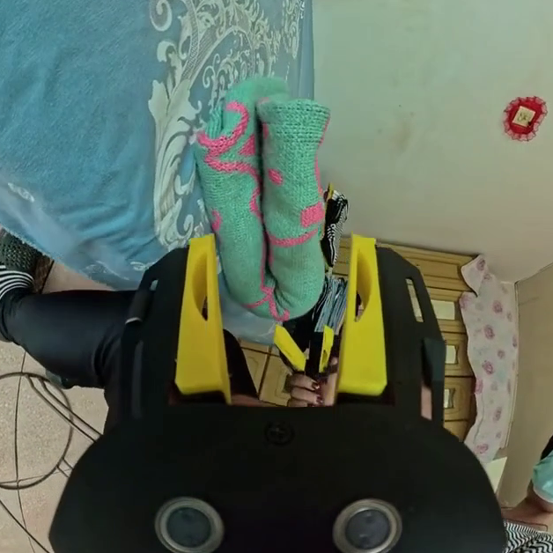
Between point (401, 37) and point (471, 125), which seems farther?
point (471, 125)

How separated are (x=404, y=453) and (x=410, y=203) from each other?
2097mm

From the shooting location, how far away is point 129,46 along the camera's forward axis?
10.5 cm

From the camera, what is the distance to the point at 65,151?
104 millimetres

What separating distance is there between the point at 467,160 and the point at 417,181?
391mm

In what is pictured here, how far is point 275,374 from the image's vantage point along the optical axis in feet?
7.09

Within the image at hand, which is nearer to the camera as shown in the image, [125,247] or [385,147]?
[125,247]

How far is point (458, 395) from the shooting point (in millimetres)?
1812

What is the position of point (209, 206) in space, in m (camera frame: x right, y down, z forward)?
(-0.081, -0.082, 0.279)

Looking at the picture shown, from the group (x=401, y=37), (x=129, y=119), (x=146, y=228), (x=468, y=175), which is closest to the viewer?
(x=129, y=119)

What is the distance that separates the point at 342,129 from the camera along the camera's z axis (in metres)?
1.25

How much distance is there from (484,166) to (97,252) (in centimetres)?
193.4

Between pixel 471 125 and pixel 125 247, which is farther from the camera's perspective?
pixel 471 125

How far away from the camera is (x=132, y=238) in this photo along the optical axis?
205 millimetres

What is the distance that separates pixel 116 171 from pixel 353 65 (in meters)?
1.25

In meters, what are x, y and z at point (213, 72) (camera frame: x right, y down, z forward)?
(-0.077, -0.238, 0.223)

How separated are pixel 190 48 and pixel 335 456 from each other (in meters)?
0.30

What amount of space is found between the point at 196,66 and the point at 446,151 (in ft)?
5.26

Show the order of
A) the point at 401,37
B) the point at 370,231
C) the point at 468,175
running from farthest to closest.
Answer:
1. the point at 370,231
2. the point at 468,175
3. the point at 401,37

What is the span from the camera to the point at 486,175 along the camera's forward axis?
4.003ft

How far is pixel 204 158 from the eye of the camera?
234 millimetres

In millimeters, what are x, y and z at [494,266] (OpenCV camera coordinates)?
(2667, -35, 2324)

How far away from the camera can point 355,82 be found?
3.079 ft
